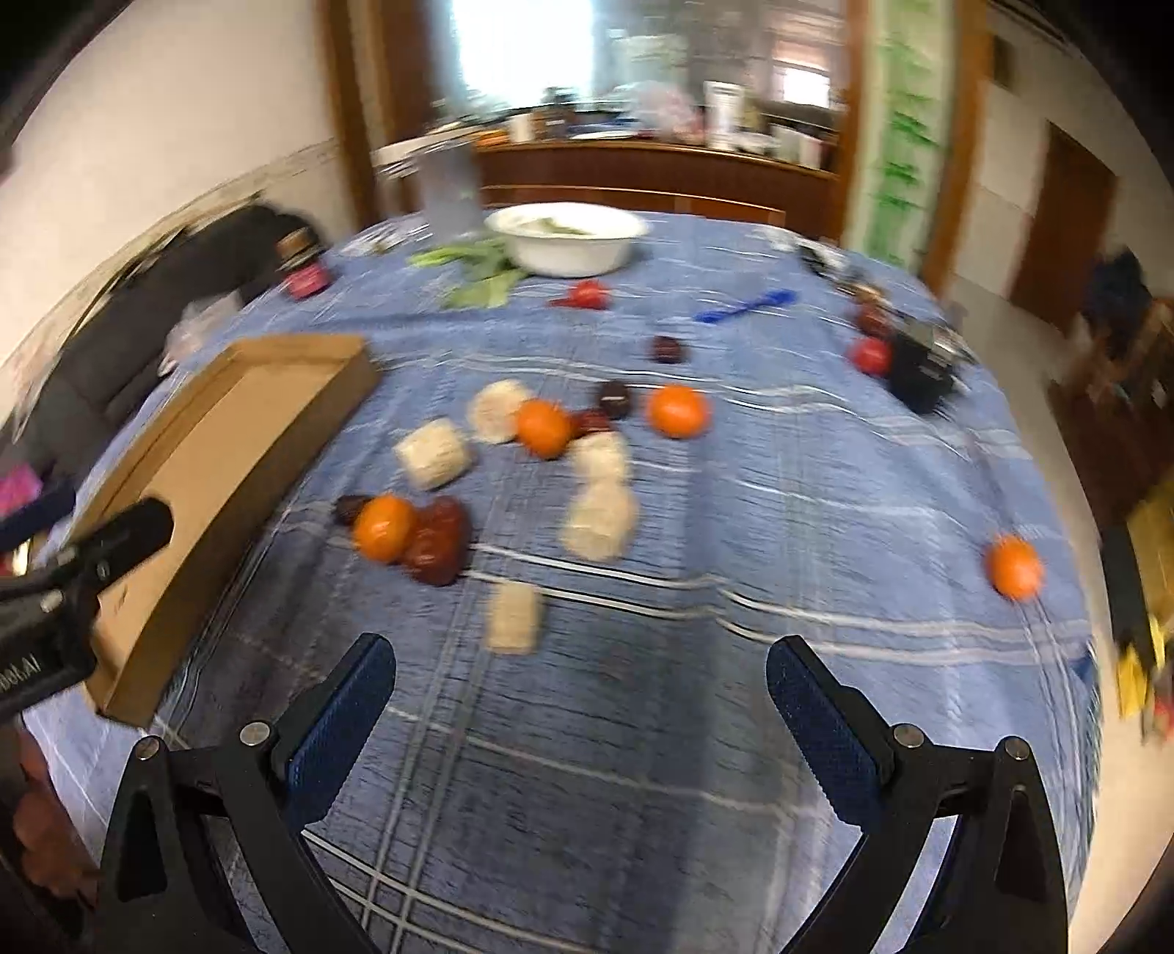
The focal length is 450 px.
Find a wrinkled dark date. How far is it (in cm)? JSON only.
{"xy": [438, 551], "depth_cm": 18.9}
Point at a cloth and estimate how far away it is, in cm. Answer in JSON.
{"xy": [609, 789], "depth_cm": 14.1}
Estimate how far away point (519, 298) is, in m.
0.377
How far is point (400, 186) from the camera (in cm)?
104.9
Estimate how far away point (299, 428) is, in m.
0.238
